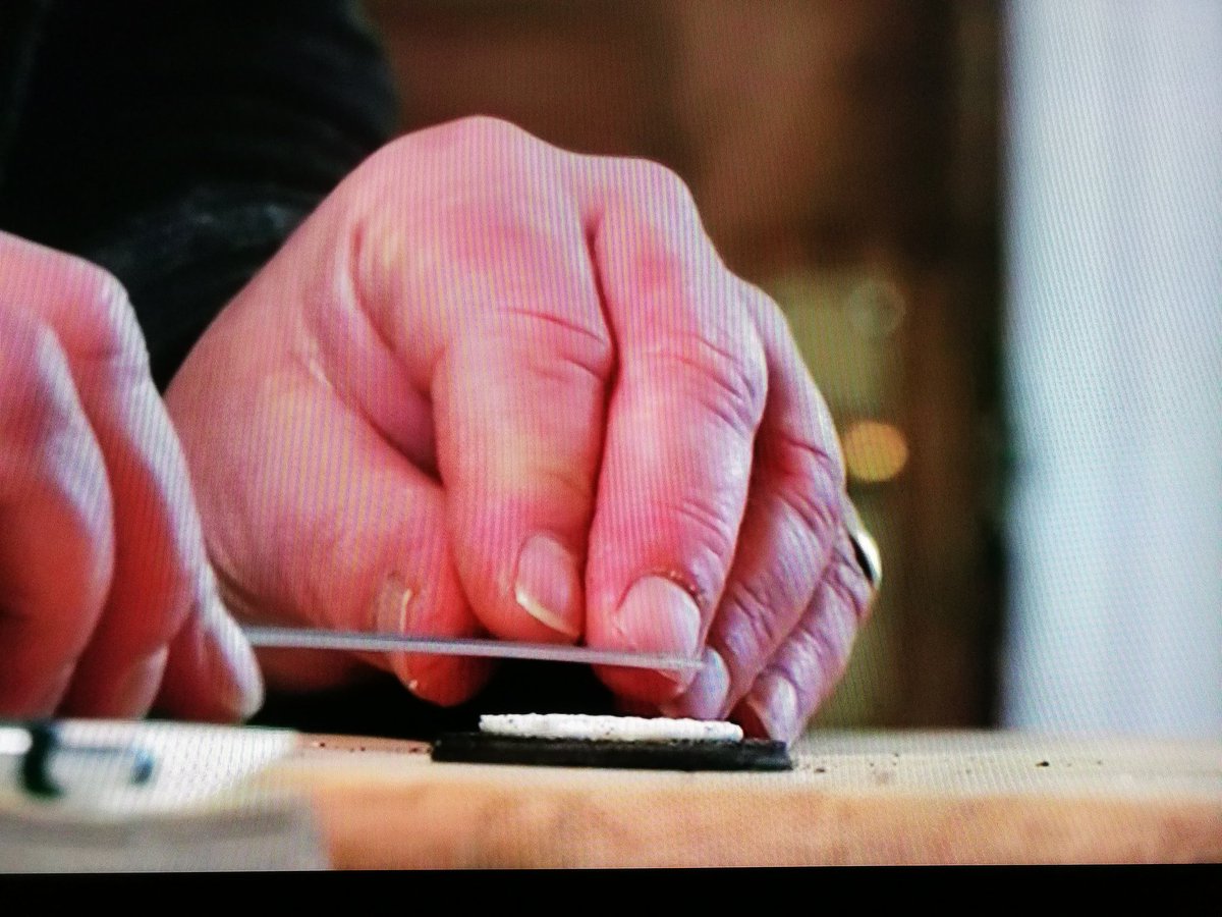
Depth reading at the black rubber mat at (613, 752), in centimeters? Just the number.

32.2

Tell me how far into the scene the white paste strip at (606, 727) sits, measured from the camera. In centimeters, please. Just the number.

32.7

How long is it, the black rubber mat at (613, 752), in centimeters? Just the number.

5.5

